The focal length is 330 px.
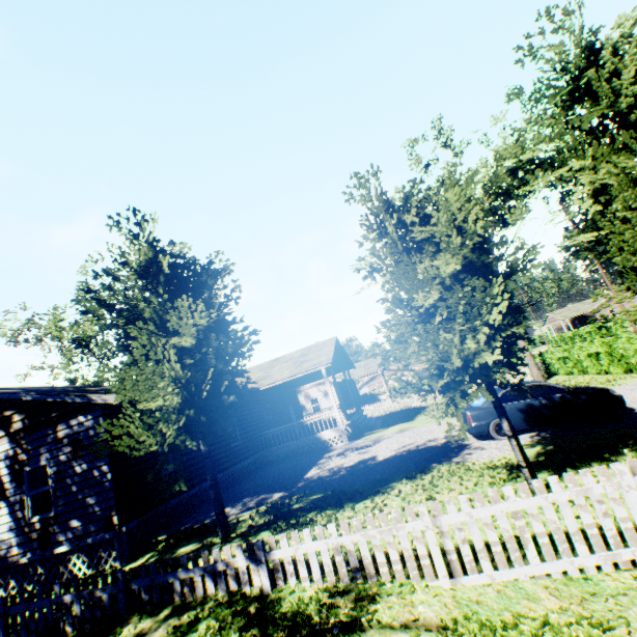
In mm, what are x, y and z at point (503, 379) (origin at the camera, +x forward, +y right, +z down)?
(6512, 3601, 1180)

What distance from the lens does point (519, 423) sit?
36.5 ft

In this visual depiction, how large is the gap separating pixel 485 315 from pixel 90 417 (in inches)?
440

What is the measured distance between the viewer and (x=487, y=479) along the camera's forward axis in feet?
24.1

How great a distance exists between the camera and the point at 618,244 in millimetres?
5711

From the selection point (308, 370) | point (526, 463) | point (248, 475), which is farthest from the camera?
point (308, 370)

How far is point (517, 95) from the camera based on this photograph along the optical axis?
72.3 ft

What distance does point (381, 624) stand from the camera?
4.38 metres

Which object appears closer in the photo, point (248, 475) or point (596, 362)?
point (248, 475)

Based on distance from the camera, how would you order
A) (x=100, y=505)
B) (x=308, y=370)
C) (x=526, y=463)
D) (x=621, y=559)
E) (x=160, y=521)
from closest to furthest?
(x=621, y=559), (x=526, y=463), (x=100, y=505), (x=160, y=521), (x=308, y=370)

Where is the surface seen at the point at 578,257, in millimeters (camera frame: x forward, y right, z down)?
(7855, 6112, -1430)

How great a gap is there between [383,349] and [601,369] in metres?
23.1

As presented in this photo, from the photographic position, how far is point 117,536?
927 centimetres

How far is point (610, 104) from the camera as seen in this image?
261 inches

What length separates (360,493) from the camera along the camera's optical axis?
8694mm

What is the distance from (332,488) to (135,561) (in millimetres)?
5684

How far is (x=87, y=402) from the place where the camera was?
33.6ft

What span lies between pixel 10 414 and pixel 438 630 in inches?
526

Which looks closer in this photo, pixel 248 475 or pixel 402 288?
pixel 402 288

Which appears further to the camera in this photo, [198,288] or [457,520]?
[198,288]

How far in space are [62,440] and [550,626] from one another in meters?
12.3

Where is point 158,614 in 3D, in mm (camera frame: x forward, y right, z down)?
(5462, -2622, 4840)

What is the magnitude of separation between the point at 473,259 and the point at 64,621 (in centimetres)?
1067
